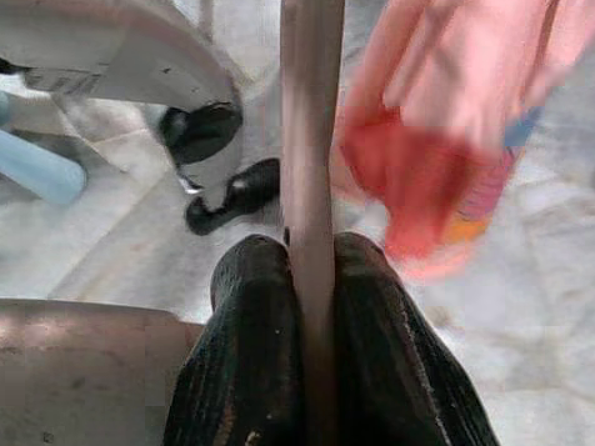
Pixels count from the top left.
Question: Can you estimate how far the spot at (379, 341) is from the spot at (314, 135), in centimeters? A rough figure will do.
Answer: Estimated: 3 centimeters.

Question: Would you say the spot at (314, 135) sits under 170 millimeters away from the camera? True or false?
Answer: true

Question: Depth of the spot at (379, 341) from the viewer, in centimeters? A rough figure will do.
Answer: The camera is 6 centimeters from the spot at (379, 341).

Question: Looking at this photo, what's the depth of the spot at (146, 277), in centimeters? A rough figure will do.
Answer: Looks like 78 centimeters.

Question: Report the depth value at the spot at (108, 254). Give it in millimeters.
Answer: Somewhere near 803 millimeters.

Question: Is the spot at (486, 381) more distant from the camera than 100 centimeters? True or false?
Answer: false

